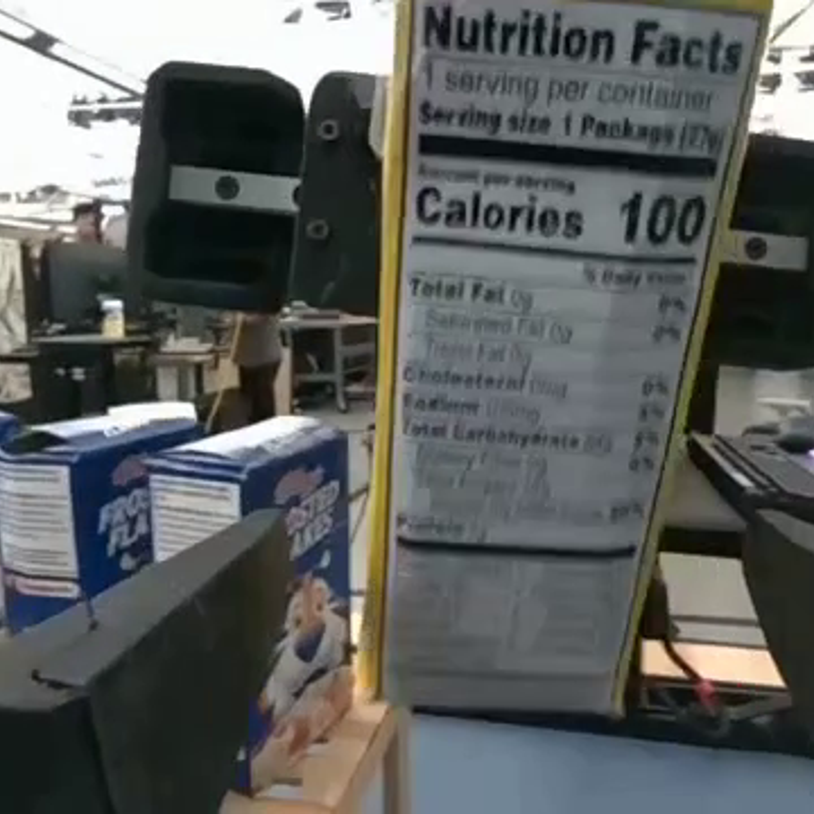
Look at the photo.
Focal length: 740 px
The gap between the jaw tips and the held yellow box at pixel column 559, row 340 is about 35 millimeters.
